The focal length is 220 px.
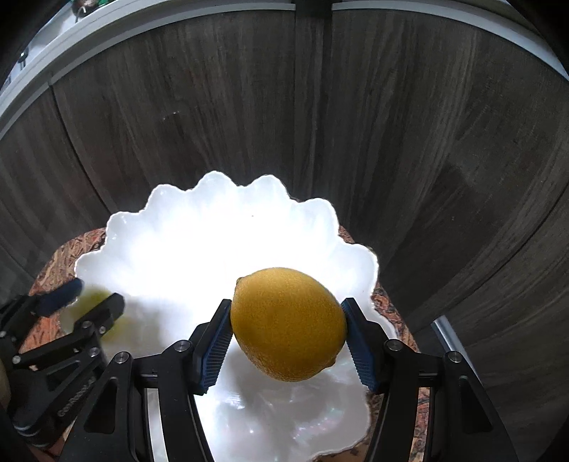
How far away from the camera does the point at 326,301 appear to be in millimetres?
89

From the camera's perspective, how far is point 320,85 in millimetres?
310

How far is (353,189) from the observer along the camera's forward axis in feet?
1.127

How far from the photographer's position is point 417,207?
0.739 ft

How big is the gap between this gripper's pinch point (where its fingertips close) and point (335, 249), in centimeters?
6.9

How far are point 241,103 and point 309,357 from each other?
1.182 feet

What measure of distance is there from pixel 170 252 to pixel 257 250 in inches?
3.79

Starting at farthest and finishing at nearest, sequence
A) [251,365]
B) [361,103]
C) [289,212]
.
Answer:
[361,103], [289,212], [251,365]

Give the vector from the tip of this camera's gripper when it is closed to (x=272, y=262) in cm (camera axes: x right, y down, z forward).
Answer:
(-1.5, -2.0, 7.9)

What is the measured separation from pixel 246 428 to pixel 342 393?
0.270 feet

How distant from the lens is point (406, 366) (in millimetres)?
57

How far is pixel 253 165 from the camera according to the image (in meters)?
0.403

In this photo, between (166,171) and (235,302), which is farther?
(166,171)

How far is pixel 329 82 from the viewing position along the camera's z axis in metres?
0.282

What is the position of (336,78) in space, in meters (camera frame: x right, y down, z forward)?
(0.075, -0.255, 0.259)

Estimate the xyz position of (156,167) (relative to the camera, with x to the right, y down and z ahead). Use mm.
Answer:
(-229, -134, 315)

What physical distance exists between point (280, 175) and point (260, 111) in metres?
0.152

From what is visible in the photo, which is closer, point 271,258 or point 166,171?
point 271,258

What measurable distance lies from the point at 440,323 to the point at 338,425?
231mm

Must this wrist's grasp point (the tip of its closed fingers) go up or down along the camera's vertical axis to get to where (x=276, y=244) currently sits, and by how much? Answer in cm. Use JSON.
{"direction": "up", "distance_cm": 3.7}

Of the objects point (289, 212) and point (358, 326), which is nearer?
point (358, 326)

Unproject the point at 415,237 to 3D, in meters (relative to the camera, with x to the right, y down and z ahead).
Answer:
(0.161, -0.009, 0.243)

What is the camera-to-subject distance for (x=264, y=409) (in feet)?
0.443

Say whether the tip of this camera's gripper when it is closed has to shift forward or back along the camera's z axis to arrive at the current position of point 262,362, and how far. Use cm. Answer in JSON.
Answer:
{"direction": "back", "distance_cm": 4.7}

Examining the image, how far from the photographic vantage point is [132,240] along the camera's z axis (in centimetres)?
19.2

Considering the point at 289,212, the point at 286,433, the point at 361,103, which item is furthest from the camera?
the point at 361,103

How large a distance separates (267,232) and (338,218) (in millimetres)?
247
